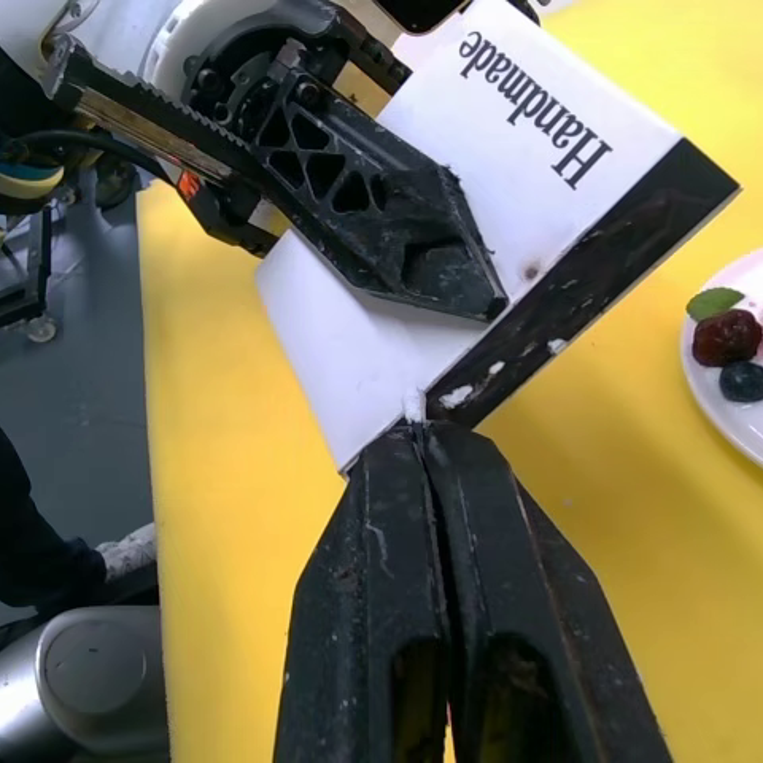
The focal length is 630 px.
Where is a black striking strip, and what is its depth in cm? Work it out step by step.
Position in the image: (671, 202)
Edges: (552, 269), (599, 317)
Span in pixels = sqrt((599 - 552)**2 + (317 - 269)**2) = 67 px
True span ~ 1.0 cm
Depth = focal length * true span / span in pixels = 630 * 1.0 / 67 = 9.4 cm
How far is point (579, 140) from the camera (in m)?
0.10
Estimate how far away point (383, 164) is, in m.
0.11
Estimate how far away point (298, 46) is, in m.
0.14
